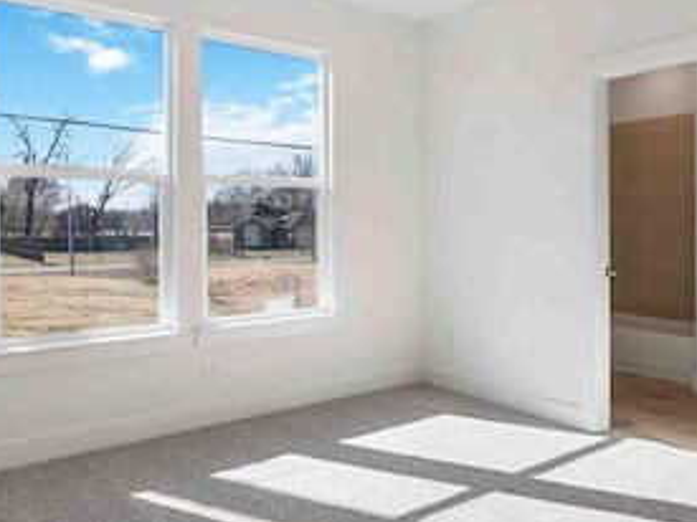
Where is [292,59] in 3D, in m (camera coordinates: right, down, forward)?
(-0.32, -1.29, 4.39)

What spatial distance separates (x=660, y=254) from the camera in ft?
16.3

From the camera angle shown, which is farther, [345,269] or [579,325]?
[345,269]

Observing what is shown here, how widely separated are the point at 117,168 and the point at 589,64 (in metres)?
2.58

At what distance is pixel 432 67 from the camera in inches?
184

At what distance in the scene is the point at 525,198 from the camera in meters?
3.97

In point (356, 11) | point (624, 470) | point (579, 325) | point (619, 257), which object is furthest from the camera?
point (619, 257)

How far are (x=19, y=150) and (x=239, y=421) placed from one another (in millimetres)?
1825

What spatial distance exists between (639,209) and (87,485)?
4175 mm

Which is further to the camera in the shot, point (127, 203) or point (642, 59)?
point (127, 203)

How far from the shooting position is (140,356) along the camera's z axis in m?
3.84

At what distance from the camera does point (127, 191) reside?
3.84 metres

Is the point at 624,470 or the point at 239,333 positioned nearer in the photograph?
the point at 624,470

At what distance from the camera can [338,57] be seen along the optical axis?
174 inches

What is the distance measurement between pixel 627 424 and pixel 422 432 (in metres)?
1.18

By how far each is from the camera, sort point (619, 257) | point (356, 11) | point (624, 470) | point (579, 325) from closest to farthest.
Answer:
point (624, 470) → point (579, 325) → point (356, 11) → point (619, 257)

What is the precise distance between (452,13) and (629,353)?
2902 mm

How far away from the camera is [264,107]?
427 cm

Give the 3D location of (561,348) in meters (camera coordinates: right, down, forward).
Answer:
(1.25, 0.50, 3.80)

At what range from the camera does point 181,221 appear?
12.8 feet

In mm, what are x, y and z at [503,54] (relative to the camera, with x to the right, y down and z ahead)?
(978, -1288, 4065)

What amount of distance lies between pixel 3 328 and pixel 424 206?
260 cm

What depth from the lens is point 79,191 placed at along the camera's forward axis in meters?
3.73
